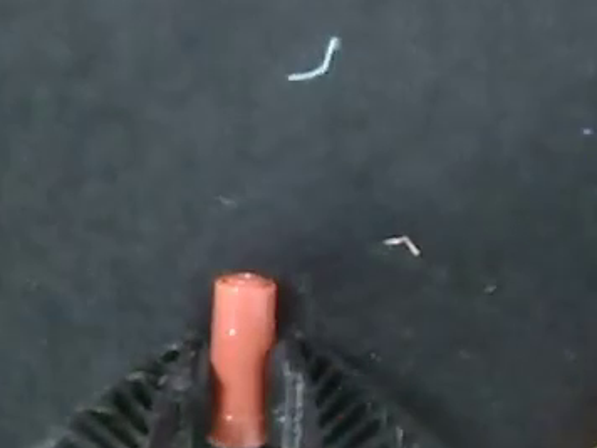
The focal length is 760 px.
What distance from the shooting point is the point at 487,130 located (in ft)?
0.377

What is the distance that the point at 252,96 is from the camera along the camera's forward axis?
0.377 ft

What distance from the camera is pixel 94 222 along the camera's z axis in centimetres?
11.9

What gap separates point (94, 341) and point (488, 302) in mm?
63

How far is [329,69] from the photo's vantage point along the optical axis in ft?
0.374

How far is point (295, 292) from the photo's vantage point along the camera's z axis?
12.0 centimetres

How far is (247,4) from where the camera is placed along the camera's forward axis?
11.3 centimetres

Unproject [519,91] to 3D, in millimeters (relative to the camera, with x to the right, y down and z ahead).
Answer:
(32, -19, 114)

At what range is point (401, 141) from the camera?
0.116 m

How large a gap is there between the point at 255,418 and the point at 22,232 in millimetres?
47

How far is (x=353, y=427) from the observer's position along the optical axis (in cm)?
10.5

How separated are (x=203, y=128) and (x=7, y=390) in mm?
54

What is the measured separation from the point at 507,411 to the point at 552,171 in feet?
0.127

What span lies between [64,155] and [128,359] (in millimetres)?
34

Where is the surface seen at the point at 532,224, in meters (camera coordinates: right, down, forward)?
(0.036, 0.000, 0.117)

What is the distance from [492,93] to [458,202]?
0.017m

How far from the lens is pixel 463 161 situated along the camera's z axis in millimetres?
116

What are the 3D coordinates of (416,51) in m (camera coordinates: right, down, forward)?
(0.017, -0.025, 0.113)
